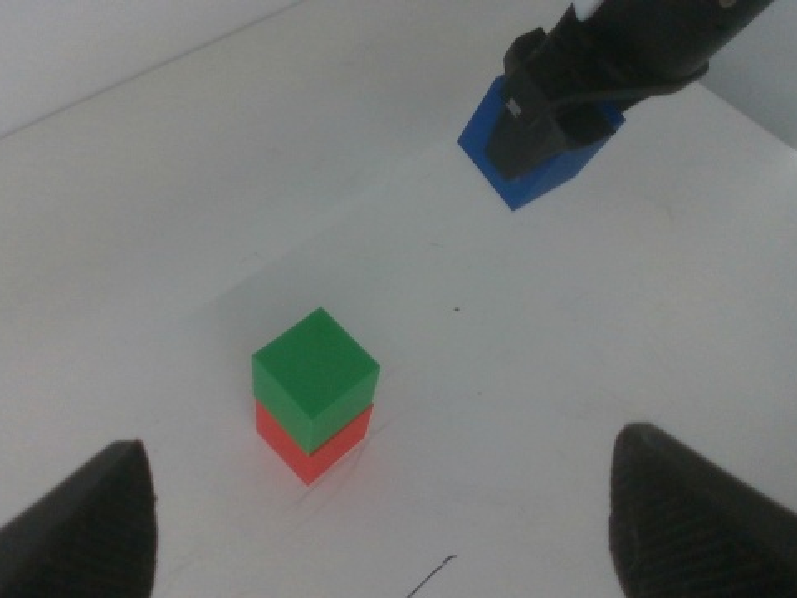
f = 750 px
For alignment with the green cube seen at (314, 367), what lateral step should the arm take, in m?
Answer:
0.030 to the left
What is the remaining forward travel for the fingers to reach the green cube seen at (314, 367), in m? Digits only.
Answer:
0.259
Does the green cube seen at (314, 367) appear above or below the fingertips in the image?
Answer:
above
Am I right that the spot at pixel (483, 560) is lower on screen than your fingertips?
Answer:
yes
